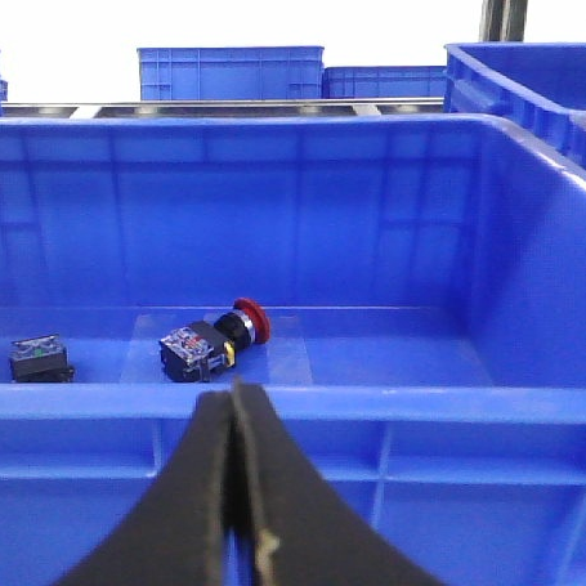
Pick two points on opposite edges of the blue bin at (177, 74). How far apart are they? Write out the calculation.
Physical span ≈ 42.8 cm
Opposite edges: (141, 74), (322, 72)
Span in the image = √((322 - 141)² + (74 - 72)²) = 181 px
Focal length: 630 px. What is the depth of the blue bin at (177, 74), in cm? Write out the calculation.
Distance from the camera = focal length × physical span / span in the image = 630 × 42.8 / 181 = 149.0 cm
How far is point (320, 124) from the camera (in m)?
0.46
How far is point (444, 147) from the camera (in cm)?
46.7
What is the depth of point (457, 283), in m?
0.51
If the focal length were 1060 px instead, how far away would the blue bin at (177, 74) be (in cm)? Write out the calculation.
Distance from the camera = focal length × physical span / span in the image = 1060 × 42.8 / 181 = 250.7 cm
